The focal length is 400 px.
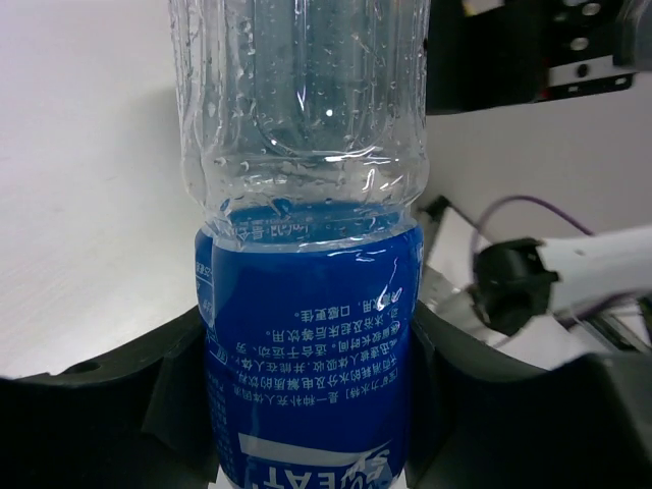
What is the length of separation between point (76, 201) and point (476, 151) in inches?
23.07

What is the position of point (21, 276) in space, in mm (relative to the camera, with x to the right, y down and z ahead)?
(-227, 20, 290)

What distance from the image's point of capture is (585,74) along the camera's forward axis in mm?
187

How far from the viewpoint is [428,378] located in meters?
0.084

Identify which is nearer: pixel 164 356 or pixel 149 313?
pixel 164 356

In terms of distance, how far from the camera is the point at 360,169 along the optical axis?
8.6 centimetres

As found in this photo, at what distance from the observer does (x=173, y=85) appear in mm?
513

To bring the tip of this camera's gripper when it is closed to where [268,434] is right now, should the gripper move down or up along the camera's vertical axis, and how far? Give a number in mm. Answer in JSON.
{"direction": "down", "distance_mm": 21}

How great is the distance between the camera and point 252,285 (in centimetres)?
7.6

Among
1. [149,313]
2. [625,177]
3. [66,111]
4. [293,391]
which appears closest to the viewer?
[293,391]

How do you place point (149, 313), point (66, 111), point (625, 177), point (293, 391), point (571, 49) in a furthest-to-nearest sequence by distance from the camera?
1. point (625, 177)
2. point (66, 111)
3. point (149, 313)
4. point (571, 49)
5. point (293, 391)

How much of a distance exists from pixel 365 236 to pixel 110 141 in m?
0.412

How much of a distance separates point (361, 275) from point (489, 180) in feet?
2.245

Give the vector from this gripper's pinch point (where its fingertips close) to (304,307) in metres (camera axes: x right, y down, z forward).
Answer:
(0.001, -0.006, -0.074)

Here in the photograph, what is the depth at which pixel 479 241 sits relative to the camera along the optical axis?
731 mm

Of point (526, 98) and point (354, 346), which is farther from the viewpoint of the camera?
point (526, 98)

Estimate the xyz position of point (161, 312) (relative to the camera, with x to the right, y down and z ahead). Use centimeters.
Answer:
(-14.1, 5.2, 33.4)

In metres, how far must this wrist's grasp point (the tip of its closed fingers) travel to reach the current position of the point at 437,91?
0.113

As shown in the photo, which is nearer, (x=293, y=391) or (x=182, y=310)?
(x=293, y=391)

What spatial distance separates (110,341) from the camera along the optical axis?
29.9 cm

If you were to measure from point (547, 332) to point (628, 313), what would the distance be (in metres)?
0.478

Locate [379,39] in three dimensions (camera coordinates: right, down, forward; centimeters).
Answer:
(1.1, -4.6, 8.6)

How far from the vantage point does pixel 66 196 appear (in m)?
0.345

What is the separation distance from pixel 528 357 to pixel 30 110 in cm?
71.2

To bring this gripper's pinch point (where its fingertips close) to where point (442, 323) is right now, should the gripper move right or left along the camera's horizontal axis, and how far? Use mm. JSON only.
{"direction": "right", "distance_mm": 35}

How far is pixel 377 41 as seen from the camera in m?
0.086

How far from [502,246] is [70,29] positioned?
0.558m
